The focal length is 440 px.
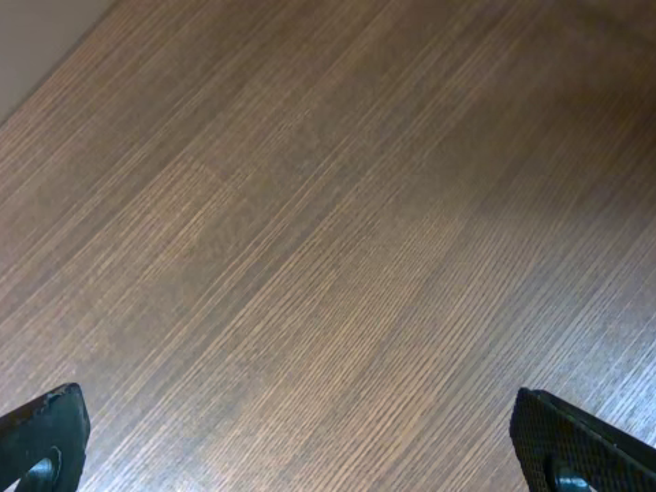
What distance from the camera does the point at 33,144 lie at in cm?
34.1

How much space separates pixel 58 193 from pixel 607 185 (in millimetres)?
408

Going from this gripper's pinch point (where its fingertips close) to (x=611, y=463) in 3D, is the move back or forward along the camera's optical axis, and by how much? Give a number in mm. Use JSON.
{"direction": "back", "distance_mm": 27}

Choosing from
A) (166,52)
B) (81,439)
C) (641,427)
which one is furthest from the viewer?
(166,52)

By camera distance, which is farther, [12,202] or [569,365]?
[12,202]

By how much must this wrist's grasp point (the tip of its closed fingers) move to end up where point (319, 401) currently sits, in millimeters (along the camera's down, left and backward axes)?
(69, 2, -201)

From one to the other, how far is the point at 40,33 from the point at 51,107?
55mm

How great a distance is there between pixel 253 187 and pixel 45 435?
0.264 metres

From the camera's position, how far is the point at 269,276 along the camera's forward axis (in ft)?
1.032

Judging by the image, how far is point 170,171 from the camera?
0.333 metres

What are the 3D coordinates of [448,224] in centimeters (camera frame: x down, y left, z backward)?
(-1.5, -8.6, -31.9)

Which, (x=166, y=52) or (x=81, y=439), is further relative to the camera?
(x=166, y=52)

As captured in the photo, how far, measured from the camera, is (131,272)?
0.317 metres

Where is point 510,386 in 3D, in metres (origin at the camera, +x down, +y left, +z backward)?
(0.092, -0.120, -0.295)

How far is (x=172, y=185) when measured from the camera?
0.331m

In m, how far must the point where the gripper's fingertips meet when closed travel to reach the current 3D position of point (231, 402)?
0.223

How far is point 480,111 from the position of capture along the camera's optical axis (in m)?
0.338

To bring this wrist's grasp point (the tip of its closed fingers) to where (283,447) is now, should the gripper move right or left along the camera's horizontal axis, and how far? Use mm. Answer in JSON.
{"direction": "left", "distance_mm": 25}

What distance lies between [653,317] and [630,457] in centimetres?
29.4

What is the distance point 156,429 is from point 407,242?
0.215 m

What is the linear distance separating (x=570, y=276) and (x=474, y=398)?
107 millimetres

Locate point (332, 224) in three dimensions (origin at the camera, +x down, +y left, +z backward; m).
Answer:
(-0.015, -0.003, -0.321)

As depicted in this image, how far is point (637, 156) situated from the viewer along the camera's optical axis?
0.327 m

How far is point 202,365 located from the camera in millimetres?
302

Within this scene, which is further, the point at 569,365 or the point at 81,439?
the point at 569,365

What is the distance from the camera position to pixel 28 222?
0.328 meters

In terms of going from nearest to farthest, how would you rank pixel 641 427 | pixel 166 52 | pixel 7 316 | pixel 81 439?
pixel 81 439, pixel 641 427, pixel 7 316, pixel 166 52
